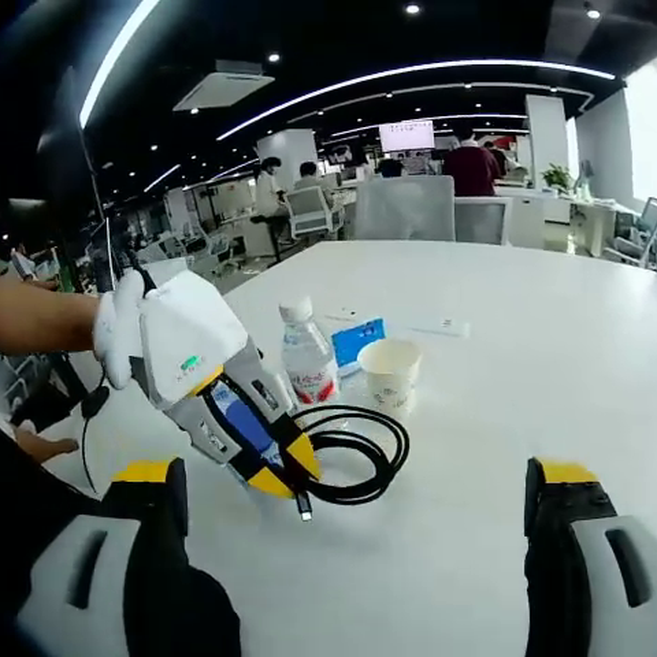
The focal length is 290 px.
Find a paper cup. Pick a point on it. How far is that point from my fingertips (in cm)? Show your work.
Where the fingertips would meet: at (372, 452), depth ≈ 12.8 cm
Paper cup: at (389, 362), depth ≈ 34.9 cm
Ahead = object depth - fingertip depth = 34.9 - 12.8 = 22.1 cm
Right of the fingertips ≈ 3.8 cm
Down from the fingertips ≈ -2.1 cm
Straight-line distance = sqrt(ahead^2 + right^2 + down^2) = sqrt(22.1^2 + 3.8^2 + (-2.1)^2) = 22.5 cm
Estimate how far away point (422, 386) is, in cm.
40.9
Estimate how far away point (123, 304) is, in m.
0.111
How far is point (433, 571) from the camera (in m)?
0.192
